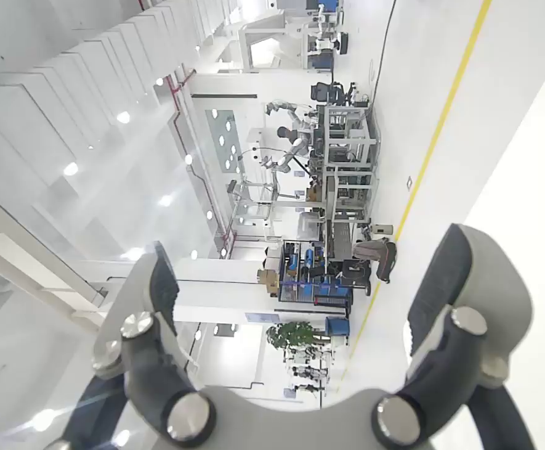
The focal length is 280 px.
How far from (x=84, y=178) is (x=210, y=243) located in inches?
146.74

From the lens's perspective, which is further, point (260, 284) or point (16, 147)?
point (260, 284)

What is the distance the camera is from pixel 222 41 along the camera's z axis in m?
7.03

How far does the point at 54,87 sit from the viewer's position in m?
3.53

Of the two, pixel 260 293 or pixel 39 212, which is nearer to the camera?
pixel 39 212

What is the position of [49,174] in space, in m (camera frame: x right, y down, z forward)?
(-2.800, -0.637, 3.755)

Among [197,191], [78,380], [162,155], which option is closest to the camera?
[78,380]

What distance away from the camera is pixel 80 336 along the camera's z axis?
5400mm

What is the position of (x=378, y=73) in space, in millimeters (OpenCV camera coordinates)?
(1525, -2152, 3759)

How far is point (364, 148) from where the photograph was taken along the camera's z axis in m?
3.95

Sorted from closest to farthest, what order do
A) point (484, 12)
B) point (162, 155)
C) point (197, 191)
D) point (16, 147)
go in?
point (484, 12) → point (16, 147) → point (162, 155) → point (197, 191)

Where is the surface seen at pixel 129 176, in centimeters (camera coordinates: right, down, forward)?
(-276.2, -94.4, 561.4)

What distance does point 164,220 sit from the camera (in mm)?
6626

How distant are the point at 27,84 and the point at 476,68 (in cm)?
429.7

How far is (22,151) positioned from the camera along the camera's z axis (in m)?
3.39

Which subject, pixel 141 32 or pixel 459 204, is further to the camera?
pixel 141 32

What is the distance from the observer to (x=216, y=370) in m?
7.39

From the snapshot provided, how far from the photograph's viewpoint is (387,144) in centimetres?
346.3

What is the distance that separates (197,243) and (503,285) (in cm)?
777.5

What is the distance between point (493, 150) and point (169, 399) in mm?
1901

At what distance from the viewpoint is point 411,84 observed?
2.64 metres

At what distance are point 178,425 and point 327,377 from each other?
300.69 inches

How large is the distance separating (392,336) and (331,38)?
6.46 m
